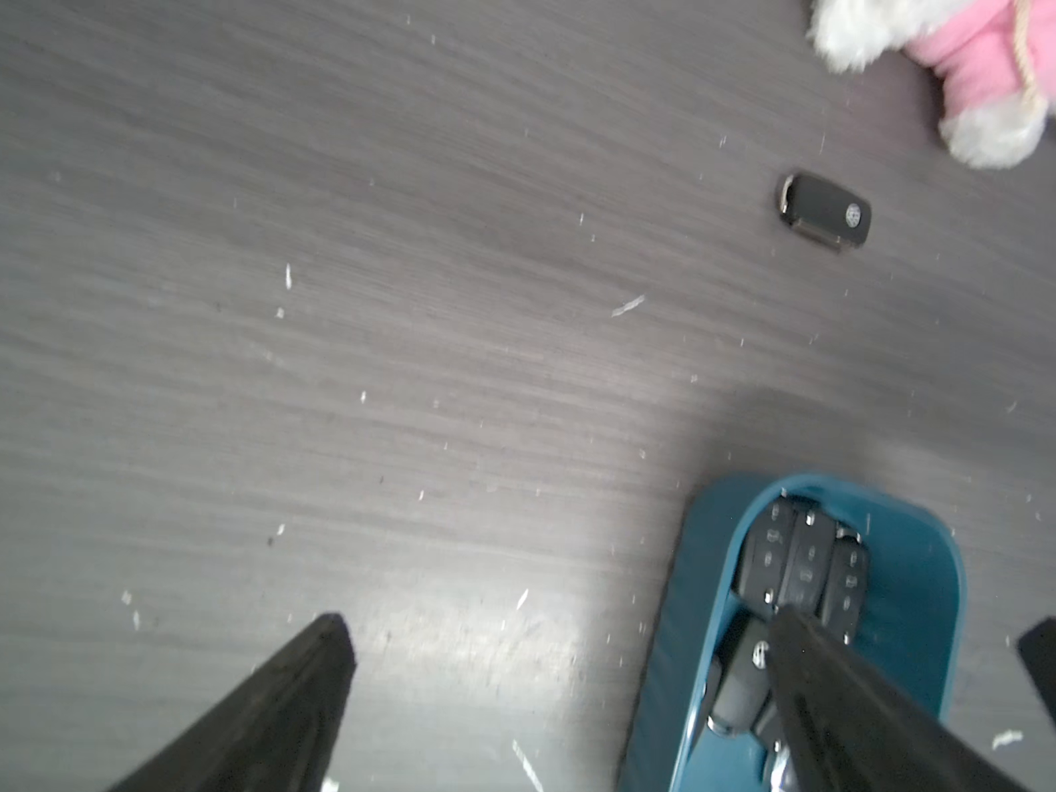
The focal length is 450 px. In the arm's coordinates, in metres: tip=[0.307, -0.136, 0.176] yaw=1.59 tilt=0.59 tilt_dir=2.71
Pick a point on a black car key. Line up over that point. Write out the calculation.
Black car key: at (826, 212)
Going straight down, the gripper lands at: (471, 501)
Offset right in the picture: about 0.227 m
Offset up in the picture: about 0.168 m
Picture right, in the arm's axes = (cos(yaw), sin(yaw)) = (cos(1.59), sin(1.59)) = (-0.019, 1.000)
Picture up, in the arm's axes = (-sin(yaw), cos(yaw)) = (-1.000, -0.019)
Move = offset right * picture right + offset up * picture up = 0.227 * (-0.019, 1.000) + 0.168 * (-1.000, -0.019) = (-0.172, 0.224) m
Target = tip + move = (0.307, -0.136) + (-0.172, 0.224) = (0.135, 0.088) m
Distance to move = sqrt((-0.172)^2 + 0.224^2) = 0.282 m
Already lined up (within 0.02 m)? 0.282 >= 0.02, so no
